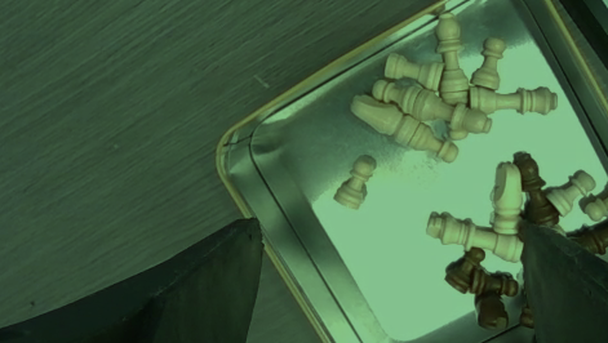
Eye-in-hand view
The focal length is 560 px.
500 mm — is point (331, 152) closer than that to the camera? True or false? true
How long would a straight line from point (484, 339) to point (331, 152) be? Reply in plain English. The distance from point (484, 339) to point (331, 152) is 146 mm.
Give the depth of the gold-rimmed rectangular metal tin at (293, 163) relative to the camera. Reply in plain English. The gold-rimmed rectangular metal tin at (293, 163) sits 338 mm from the camera.
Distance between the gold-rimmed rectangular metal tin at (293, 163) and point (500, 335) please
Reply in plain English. The distance from the gold-rimmed rectangular metal tin at (293, 163) to point (500, 335) is 161 mm.
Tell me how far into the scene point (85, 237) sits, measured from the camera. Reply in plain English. The range from the camera to point (85, 237) is 380 mm.
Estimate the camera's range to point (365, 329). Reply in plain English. From where the picture was taken, point (365, 329) is about 343 mm away.
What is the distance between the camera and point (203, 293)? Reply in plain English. By my estimate, point (203, 293) is 113 mm from the camera.
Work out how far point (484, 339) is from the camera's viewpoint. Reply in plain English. The depth of point (484, 339) is 324 mm.
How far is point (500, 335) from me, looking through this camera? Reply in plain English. In this image, the depth of point (500, 335) is roughly 320 mm.
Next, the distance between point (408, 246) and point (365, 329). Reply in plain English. The distance separating point (408, 246) and point (365, 329) is roughly 59 mm.
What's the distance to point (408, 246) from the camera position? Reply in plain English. Point (408, 246) is at a depth of 330 mm.
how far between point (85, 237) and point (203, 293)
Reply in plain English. The direct distance between point (85, 237) and point (203, 293) works out to 292 mm.
